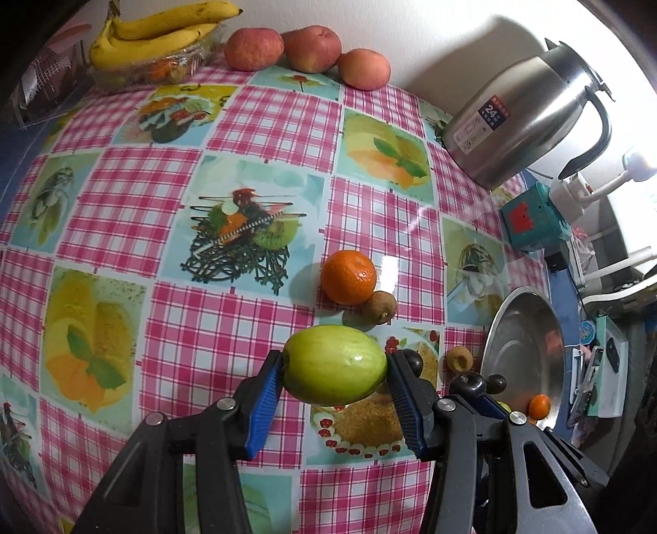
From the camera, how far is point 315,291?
0.186m

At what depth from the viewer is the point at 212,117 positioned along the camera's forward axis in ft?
0.622

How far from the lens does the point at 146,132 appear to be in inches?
6.45

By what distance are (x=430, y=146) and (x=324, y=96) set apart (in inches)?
5.98

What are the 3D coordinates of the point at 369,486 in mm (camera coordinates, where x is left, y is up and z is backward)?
(-30, -161, -159)

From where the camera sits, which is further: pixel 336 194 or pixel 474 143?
pixel 474 143

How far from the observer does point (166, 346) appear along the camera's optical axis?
0.143 m

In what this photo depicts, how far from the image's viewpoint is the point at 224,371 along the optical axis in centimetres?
15.3

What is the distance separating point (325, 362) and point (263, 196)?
5.84 inches

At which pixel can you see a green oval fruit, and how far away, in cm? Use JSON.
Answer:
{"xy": [335, 364], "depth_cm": 10.1}

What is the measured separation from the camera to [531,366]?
25.2cm

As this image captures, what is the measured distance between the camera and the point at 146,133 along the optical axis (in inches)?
6.45

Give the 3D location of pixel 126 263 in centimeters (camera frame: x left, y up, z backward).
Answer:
(15.6, 2.0, -14.4)

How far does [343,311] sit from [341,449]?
0.349 feet

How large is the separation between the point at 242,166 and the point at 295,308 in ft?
0.428

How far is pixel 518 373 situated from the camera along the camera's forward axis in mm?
241

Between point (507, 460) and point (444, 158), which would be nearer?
point (507, 460)

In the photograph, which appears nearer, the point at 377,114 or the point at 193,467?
the point at 193,467
